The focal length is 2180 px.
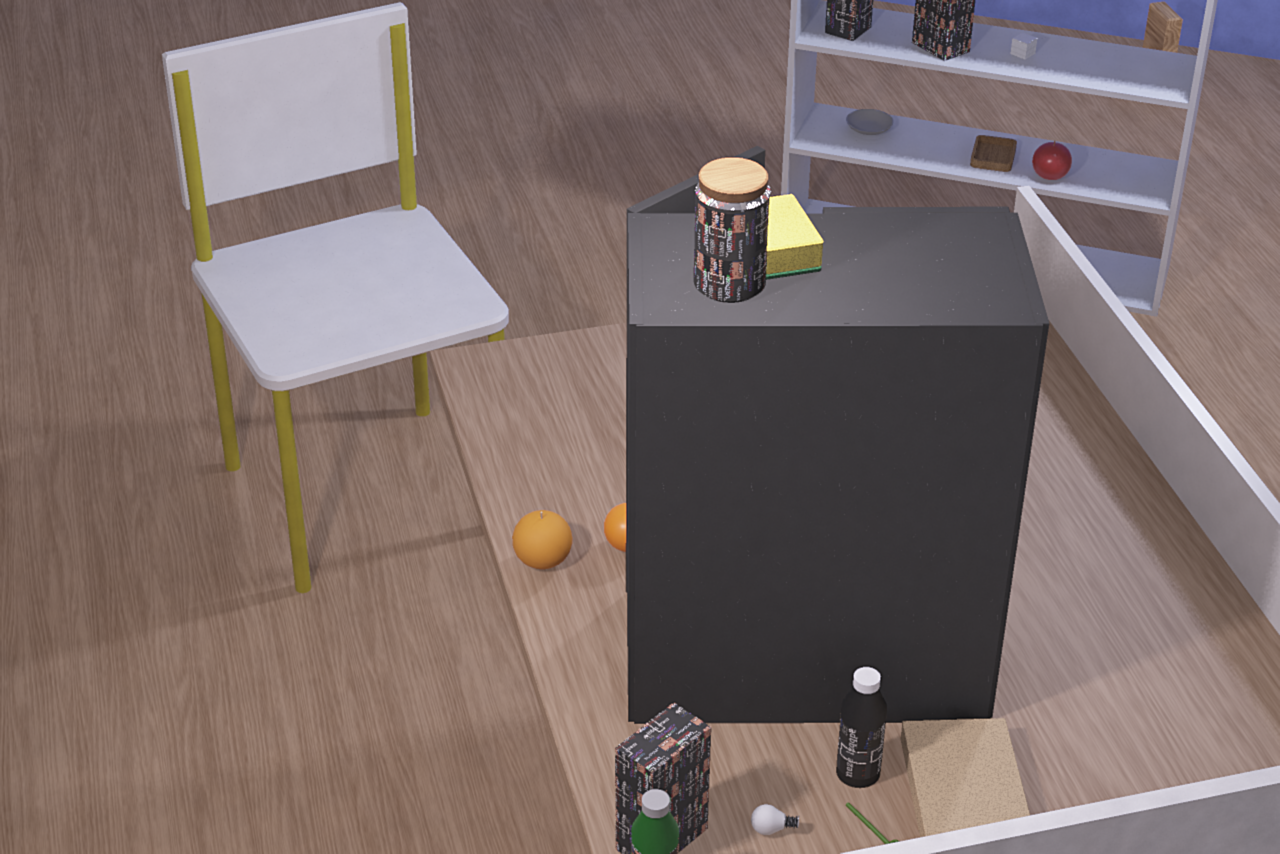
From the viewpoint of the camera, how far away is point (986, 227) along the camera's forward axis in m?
2.472

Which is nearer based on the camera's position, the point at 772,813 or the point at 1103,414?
the point at 772,813

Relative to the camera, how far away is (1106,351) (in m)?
3.184

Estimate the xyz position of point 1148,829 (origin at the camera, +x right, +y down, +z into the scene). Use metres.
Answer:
(0.478, 0.378, 2.045)

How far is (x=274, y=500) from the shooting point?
3965 mm

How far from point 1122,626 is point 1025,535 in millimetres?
208

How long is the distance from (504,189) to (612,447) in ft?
6.049

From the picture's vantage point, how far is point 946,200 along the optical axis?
4.819m

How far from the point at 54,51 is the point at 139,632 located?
218.7cm

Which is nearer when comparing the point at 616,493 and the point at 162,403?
the point at 616,493

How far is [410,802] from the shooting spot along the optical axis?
3375 millimetres

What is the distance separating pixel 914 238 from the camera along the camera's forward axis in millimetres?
2453

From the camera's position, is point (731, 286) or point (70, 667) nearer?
point (731, 286)

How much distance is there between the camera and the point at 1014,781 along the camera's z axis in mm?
2549

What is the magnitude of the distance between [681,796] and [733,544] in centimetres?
29.1

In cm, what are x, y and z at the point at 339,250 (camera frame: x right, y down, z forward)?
(-52.3, -30.7, 378.7)

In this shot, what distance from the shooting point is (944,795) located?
253.1cm
